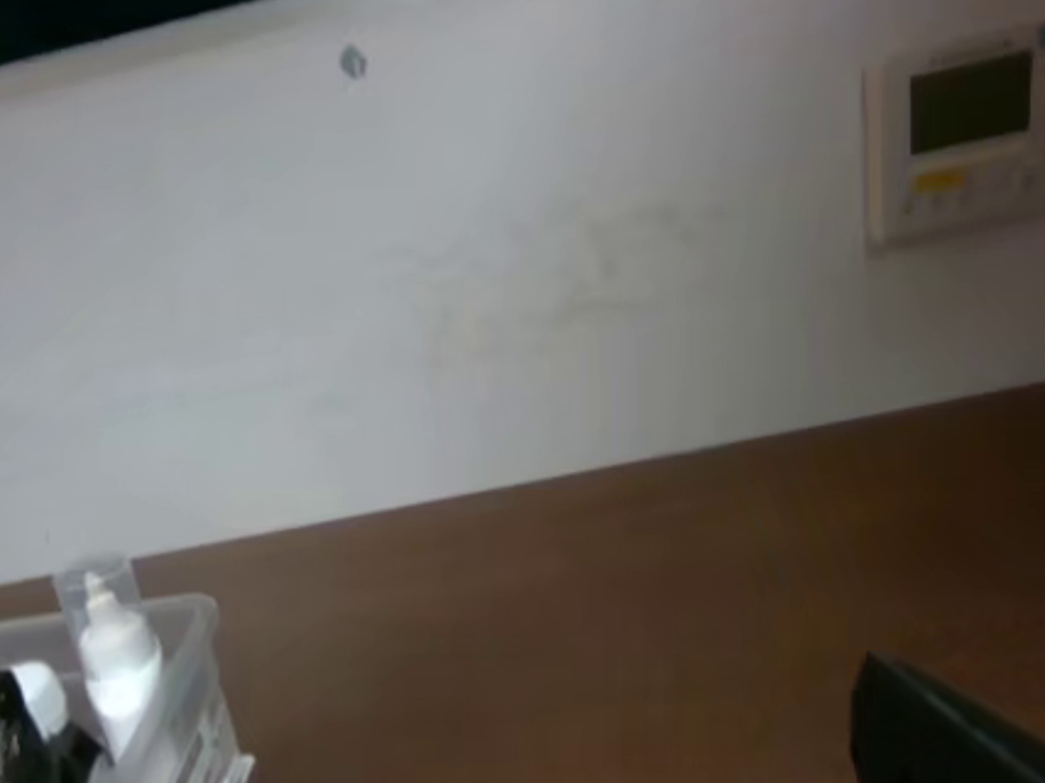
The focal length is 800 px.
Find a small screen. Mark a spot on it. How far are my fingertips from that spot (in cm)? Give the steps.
Where the fingertips would meet: at (407, 714), depth ≈ 9.5 cm
Small screen: at (977, 128), depth ≈ 55.1 cm
Ahead = object depth - fingertip depth = 55.1 - 9.5 = 45.6 cm
Right of the fingertips ≈ 39.9 cm
Down from the fingertips ≈ -24.1 cm
Total distance = √(ahead² + right² + down²) = √(45.6² + 39.9² + (-24.1)²) = 65.2 cm
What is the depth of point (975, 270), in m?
0.59
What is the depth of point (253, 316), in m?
0.61
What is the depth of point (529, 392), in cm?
63.0
